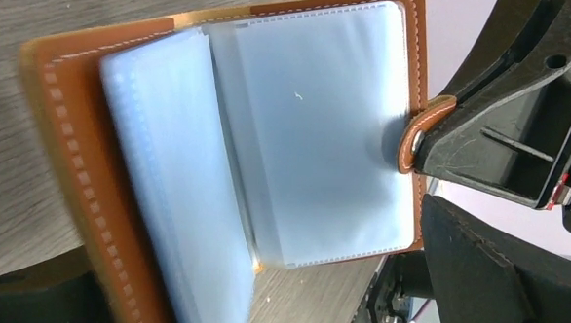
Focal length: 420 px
### I need the actual distance from pixel (405, 0) to pixel (286, 246), not the on-screen one.
9.5 cm

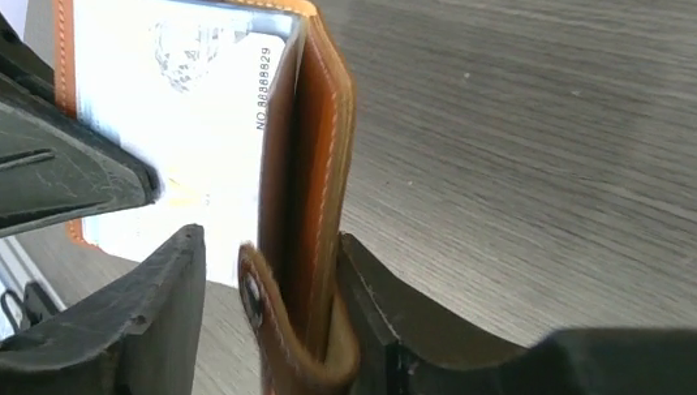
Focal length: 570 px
### I need the actual distance from pixel (137, 117) to pixel (25, 241), not the on-screen one.
49.5 cm

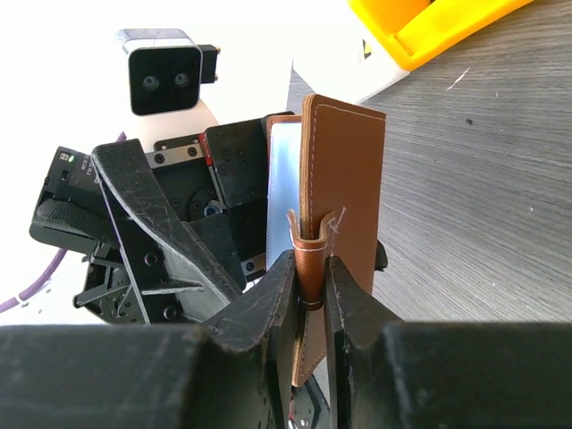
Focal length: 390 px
### I need the actual distance from pixel (460, 144) to pixel (149, 295), not the on-screen one.
22.1 cm

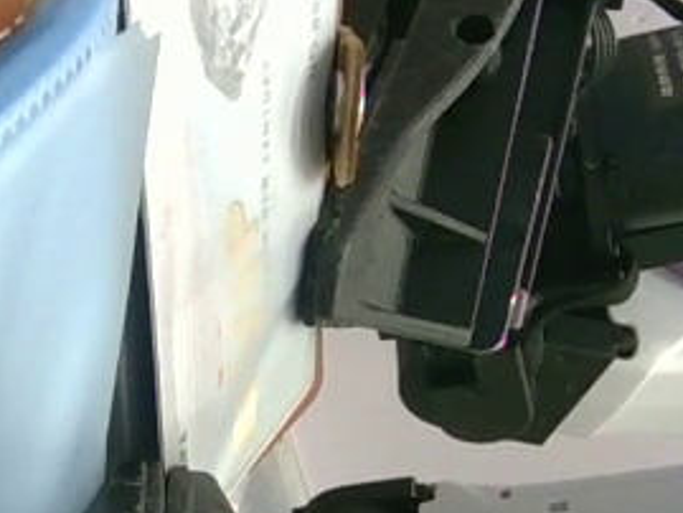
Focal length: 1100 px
### I need the actual distance from pixel (432, 473) to pixel (445, 493), not the on-screen one.
36.3 cm

